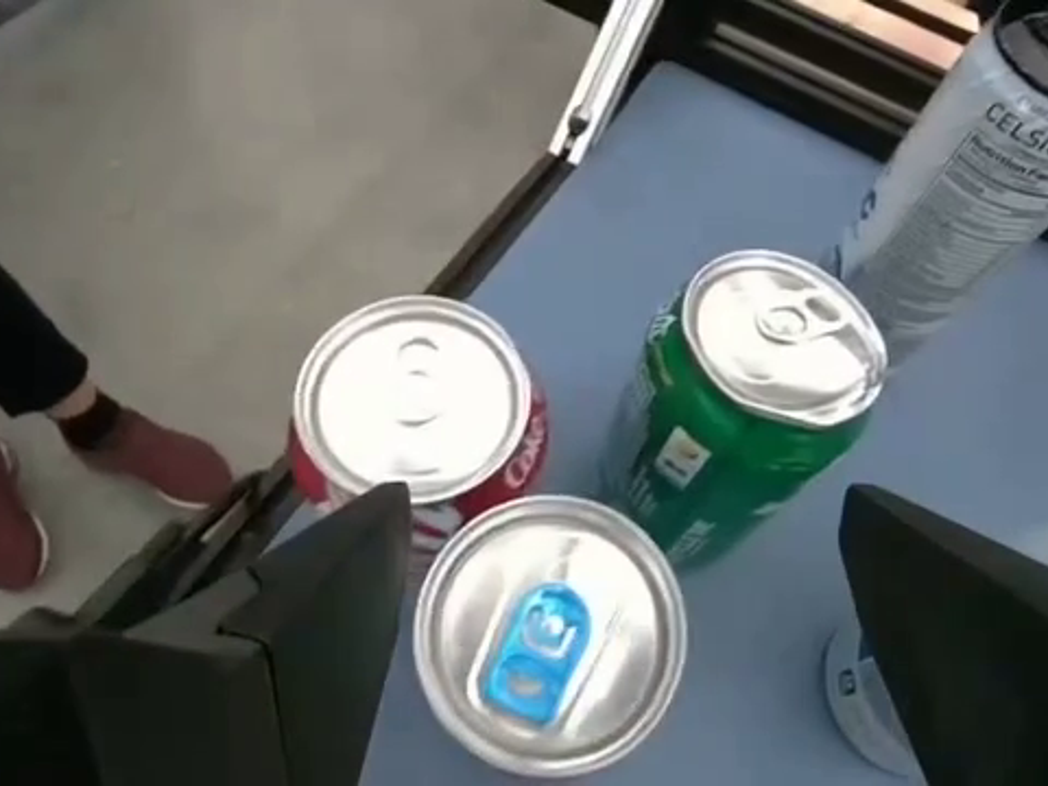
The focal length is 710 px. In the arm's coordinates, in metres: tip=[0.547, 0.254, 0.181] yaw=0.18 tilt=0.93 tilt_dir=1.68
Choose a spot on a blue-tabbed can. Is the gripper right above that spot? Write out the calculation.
Blue-tabbed can: at (549, 636)
Where the gripper would land: (600, 588)
Error right in the picture ~ -0.010 m
Error up in the picture ~ -0.009 m
Picture right, in the arm's axes = (cos(yaw), sin(yaw)) = (cos(0.18), sin(0.18)) = (0.984, 0.179)
Picture up, in the arm's axes = (-sin(yaw), cos(yaw)) = (-0.179, 0.984)
Move = error right * picture right + error up * picture up = -0.010 * (0.984, 0.179) + (-0.009) * (-0.179, 0.984) = (-0.008, -0.011) m
New position = tip + move = (0.547, 0.254) + (-0.008, -0.011) = (0.539, 0.243) m
Length of the move = sqrt((-0.008)**2 + (-0.011)**2) = 0.014 m
Lined up (within 0.02 m)? 0.014 < 0.02, so yes
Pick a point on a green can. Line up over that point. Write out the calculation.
Green can: at (760, 389)
Where the gripper would land: (600, 588)
Error right in the picture ~ 0.042 m
Error up in the picture ~ 0.053 m
Picture right, in the arm's axes = (cos(yaw), sin(yaw)) = (cos(0.18), sin(0.18)) = (0.984, 0.179)
Picture up, in the arm's axes = (-sin(yaw), cos(yaw)) = (-0.179, 0.984)
Move = error right * picture right + error up * picture up = 0.042 * (0.984, 0.179) + 0.053 * (-0.179, 0.984) = (0.032, 0.060) m
New position = tip + move = (0.547, 0.254) + (0.032, 0.060) = (0.579, 0.314) m
Length of the move = sqrt(0.032**2 + 0.060**2) = 0.068 m
Already lined up (within 0.02 m)? 0.068 >= 0.02, so no
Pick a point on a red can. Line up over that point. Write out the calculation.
Red can: at (411, 405)
Where the gripper would land: (600, 588)
Error right in the picture ~ -0.041 m
Error up in the picture ~ 0.041 m
Picture right, in the arm's axes = (cos(yaw), sin(yaw)) = (cos(0.18), sin(0.18)) = (0.984, 0.179)
Picture up, in the arm's axes = (-sin(yaw), cos(yaw)) = (-0.179, 0.984)
Move = error right * picture right + error up * picture up = -0.041 * (0.984, 0.179) + 0.041 * (-0.179, 0.984) = (-0.048, 0.033) m
New position = tip + move = (0.547, 0.254) + (-0.048, 0.033) = (0.499, 0.287) m
Length of the move = sqrt((-0.048)**2 + 0.033**2) = 0.058 m
Already lined up (within 0.02 m)? 0.058 >= 0.02, so no
